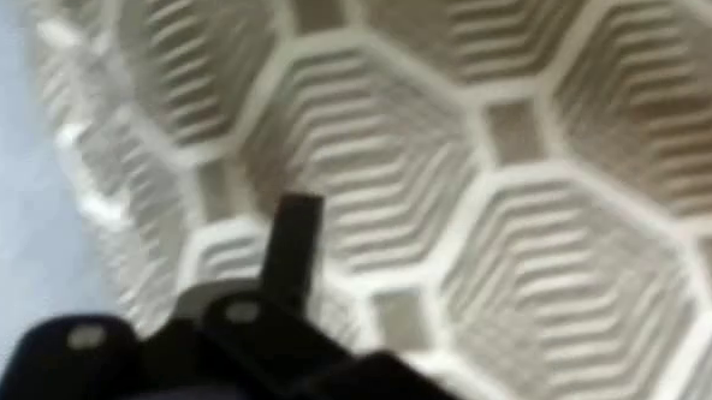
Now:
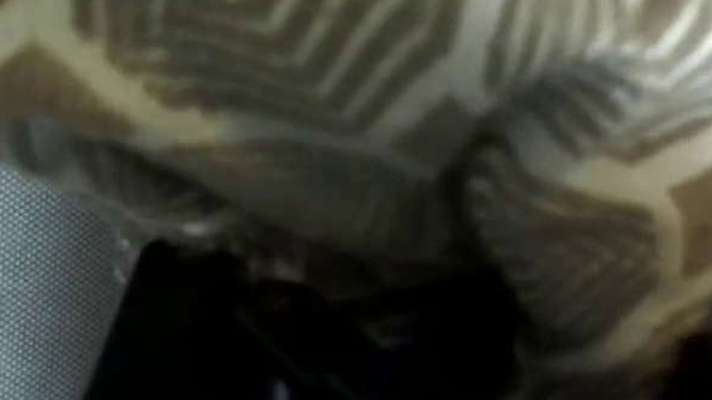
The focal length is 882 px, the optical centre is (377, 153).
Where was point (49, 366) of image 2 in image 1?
hidden
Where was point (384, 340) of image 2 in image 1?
on the gripper
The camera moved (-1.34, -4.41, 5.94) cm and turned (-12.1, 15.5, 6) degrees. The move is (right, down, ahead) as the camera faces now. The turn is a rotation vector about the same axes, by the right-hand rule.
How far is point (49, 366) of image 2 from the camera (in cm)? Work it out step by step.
In image 1: hidden, so can't triangulate
Depth by eye: about 22.2 cm
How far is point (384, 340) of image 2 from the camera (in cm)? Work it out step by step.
In image 1: it moves with the camera, so can't triangulate
Depth by eye: about 11.0 cm
